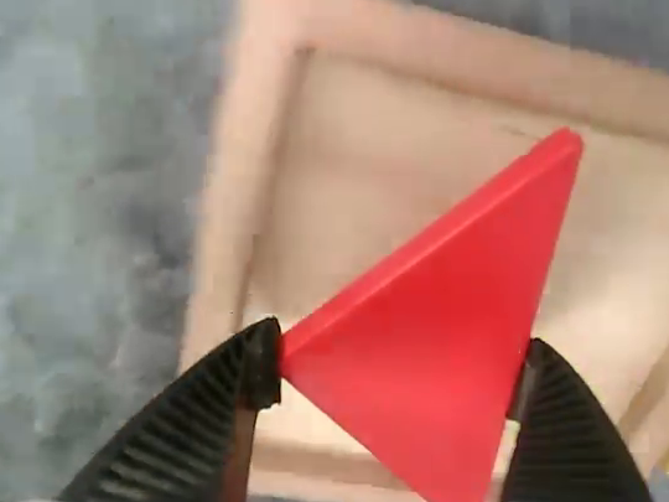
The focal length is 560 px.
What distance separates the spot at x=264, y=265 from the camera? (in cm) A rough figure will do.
approx. 12 centimeters
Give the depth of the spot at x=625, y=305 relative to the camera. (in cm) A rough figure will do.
approx. 13 centimeters
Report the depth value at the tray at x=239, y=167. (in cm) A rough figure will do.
approx. 11 centimeters
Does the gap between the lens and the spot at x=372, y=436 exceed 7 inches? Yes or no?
no
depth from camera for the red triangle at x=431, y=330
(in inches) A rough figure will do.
approx. 4 inches
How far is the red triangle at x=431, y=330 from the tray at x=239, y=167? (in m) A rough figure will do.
approx. 0.05 meters
